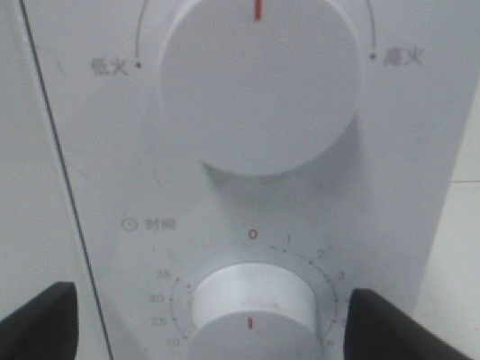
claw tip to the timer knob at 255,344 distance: 0.012 metres
